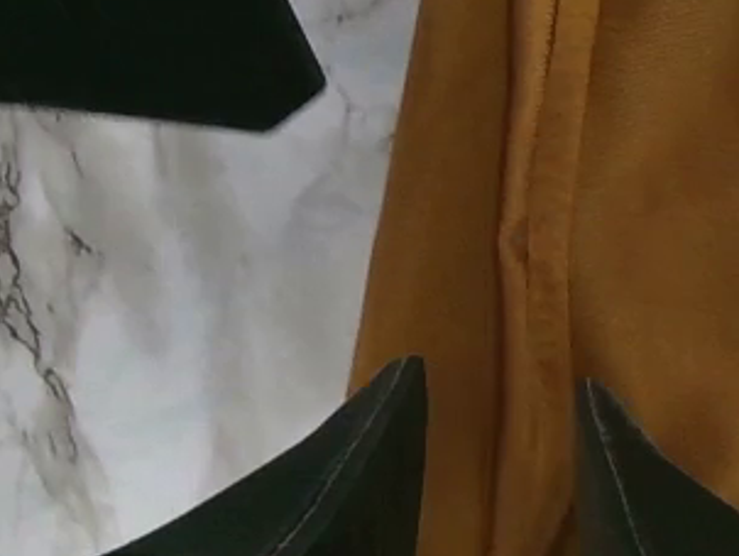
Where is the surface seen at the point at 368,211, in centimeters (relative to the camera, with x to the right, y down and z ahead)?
(0.0, -1.4, 20.3)

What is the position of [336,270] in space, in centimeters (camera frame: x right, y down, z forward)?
(-0.6, -0.2, 20.6)

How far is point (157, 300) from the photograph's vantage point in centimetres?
21.8

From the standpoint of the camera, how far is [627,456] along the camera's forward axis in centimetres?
10.2

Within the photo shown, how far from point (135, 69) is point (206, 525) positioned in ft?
0.20

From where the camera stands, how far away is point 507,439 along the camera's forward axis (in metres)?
0.18

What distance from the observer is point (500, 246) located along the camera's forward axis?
0.591 feet

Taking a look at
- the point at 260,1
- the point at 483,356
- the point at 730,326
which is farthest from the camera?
the point at 483,356

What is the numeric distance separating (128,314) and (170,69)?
10.4cm

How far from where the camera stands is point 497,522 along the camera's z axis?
0.18m

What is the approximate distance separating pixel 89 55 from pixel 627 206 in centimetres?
9.6

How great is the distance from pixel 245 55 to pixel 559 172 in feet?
0.22

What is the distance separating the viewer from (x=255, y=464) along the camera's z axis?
0.21 metres

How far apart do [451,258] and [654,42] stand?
2.16 inches

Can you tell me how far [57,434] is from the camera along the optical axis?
22.7 centimetres

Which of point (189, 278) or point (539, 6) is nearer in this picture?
point (539, 6)

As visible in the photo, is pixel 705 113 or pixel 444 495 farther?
pixel 444 495

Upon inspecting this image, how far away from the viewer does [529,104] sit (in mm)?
175

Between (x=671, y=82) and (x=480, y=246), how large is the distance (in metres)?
0.05

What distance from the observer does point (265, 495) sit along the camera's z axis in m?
0.10

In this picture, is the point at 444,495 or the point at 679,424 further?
the point at 444,495

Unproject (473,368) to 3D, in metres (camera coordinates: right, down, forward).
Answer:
(0.020, 0.018, 0.185)

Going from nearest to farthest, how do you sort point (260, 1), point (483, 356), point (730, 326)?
point (260, 1) → point (730, 326) → point (483, 356)
